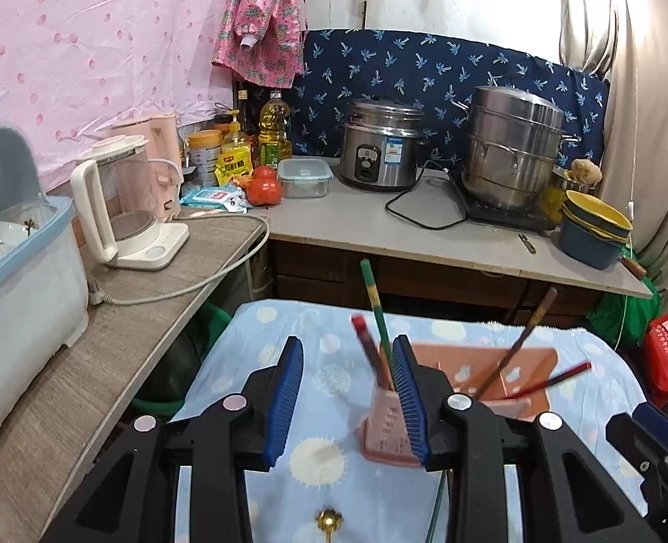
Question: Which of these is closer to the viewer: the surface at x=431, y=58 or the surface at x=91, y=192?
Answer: surface at x=91, y=192

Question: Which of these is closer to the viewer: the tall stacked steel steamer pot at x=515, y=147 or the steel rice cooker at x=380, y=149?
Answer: tall stacked steel steamer pot

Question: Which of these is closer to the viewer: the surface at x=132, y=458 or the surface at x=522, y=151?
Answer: surface at x=132, y=458

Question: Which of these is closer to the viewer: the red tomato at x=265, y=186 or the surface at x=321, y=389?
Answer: surface at x=321, y=389

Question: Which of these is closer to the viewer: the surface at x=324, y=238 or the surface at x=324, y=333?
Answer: surface at x=324, y=333

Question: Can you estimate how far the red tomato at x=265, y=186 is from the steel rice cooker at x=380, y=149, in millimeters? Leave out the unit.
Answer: 329

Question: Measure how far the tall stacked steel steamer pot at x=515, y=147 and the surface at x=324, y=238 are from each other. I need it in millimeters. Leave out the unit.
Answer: 532

